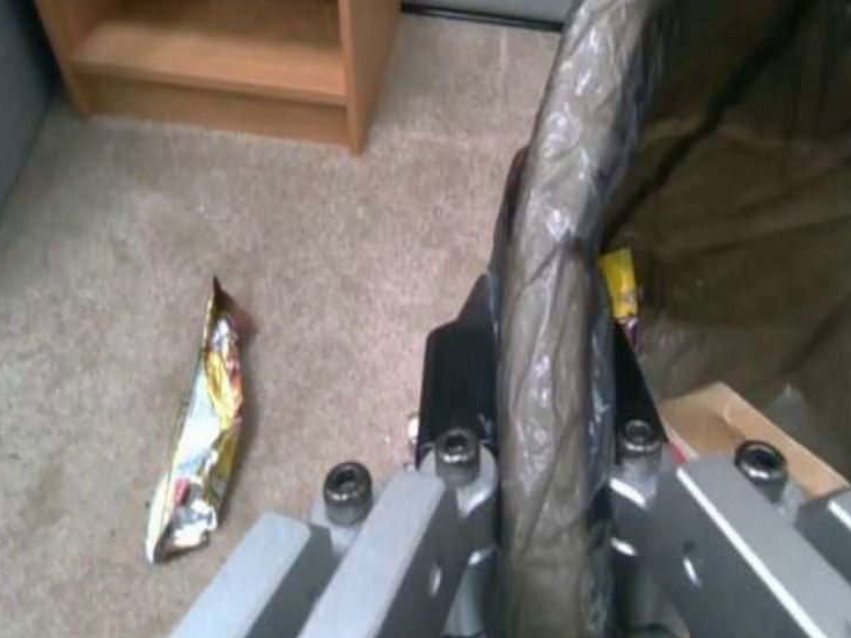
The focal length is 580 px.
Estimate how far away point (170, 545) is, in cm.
48.2
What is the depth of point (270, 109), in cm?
79.1
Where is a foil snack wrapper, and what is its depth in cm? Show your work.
Location: (199, 413)
Edges: (179, 419), (240, 436)
Size in pixels = sqrt((240 - 179)^2 + (436 - 419)^2) = 63 px
Actual size: about 6.2 cm
Distance = focal length * actual size / size in pixels = 580 * 6.2 / 63 = 57.1 cm
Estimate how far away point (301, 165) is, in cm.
77.9
